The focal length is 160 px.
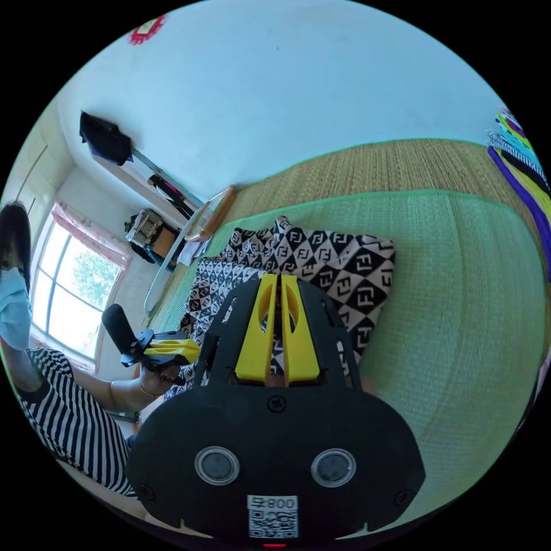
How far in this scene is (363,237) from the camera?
0.264 meters

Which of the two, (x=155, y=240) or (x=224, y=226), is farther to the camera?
(x=155, y=240)

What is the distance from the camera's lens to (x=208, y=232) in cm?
86.8

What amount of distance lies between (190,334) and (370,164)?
821 mm

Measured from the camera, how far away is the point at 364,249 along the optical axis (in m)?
0.250

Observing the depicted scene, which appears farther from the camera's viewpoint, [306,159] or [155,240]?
[155,240]

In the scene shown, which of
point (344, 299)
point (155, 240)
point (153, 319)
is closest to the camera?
point (344, 299)

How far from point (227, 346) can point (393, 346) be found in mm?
228

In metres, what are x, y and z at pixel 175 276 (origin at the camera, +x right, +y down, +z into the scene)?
(-0.730, -0.037, 1.023)

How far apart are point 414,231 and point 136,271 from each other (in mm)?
4220

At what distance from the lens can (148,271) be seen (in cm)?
293.4

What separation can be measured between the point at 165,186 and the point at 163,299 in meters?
1.018

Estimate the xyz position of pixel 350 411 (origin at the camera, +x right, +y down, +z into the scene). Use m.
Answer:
(0.025, 0.044, 0.042)

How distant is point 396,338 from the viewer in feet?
0.614

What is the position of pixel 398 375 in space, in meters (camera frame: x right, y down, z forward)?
(0.163, 0.127, 0.163)

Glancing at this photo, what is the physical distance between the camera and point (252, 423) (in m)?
0.039

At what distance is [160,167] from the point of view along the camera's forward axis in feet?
3.205

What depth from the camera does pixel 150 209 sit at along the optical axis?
6.741 feet

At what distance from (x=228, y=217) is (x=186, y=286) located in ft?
1.475

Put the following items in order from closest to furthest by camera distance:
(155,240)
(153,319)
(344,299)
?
(344,299) < (153,319) < (155,240)

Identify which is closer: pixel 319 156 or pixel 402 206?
pixel 402 206

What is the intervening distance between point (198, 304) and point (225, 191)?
806 mm

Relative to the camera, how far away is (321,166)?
1.661ft
